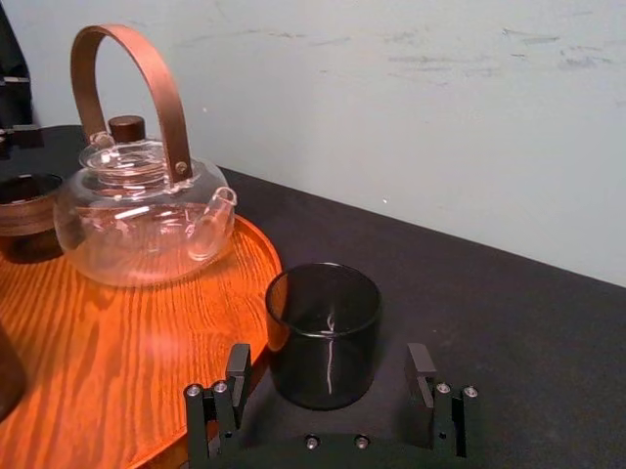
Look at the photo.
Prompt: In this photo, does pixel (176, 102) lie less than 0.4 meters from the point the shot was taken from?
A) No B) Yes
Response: B)

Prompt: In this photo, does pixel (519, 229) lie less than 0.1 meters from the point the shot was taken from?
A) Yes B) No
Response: B)

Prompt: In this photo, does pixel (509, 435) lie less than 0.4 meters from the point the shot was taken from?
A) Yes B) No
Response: A)

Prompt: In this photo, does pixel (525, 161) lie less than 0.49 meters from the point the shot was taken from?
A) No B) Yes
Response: B)

